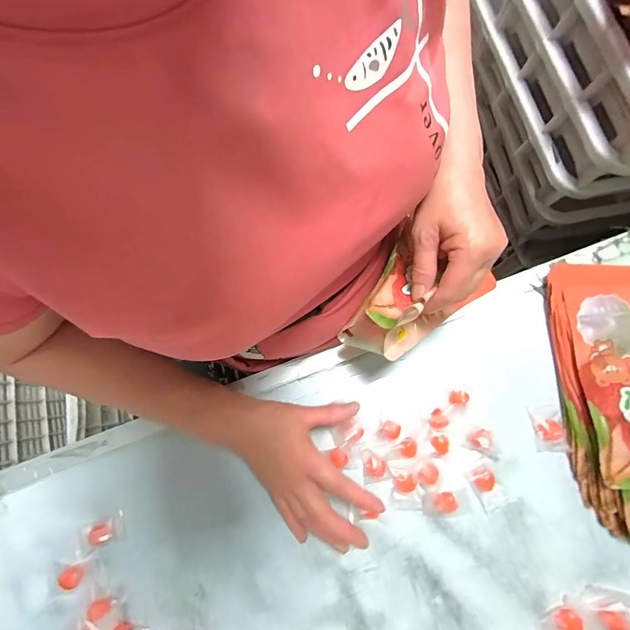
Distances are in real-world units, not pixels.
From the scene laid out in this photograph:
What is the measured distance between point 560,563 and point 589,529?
4.8cm

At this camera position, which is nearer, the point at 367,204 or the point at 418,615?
the point at 367,204

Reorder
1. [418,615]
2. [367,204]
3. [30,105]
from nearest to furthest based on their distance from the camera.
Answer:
1. [30,105]
2. [367,204]
3. [418,615]

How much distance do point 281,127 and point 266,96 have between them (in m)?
0.016

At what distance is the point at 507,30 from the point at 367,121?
57.0cm

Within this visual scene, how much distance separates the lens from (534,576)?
353 mm

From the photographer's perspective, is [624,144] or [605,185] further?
[605,185]

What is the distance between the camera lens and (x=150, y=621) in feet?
1.156

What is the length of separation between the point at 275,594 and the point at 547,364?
403 mm

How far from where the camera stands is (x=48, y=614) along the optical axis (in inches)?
13.98

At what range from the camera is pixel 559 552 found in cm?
35.8

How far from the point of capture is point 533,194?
564 millimetres

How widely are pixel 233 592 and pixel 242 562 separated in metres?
0.029

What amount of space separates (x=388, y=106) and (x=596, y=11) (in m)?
0.420

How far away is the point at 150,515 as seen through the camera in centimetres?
37.5

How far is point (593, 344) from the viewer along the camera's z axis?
0.378 metres

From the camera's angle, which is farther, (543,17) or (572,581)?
(543,17)

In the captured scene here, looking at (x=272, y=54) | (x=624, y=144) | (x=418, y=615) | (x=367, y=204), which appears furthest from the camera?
(x=624, y=144)

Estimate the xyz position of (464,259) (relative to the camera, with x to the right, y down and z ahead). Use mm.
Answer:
(120, -45, 270)

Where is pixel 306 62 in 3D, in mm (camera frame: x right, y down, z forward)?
(-4, -122, 162)

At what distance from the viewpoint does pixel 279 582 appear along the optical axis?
1.180ft

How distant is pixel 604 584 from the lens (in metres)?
0.345

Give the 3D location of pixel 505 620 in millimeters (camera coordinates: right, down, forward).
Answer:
(194, 311, 341)
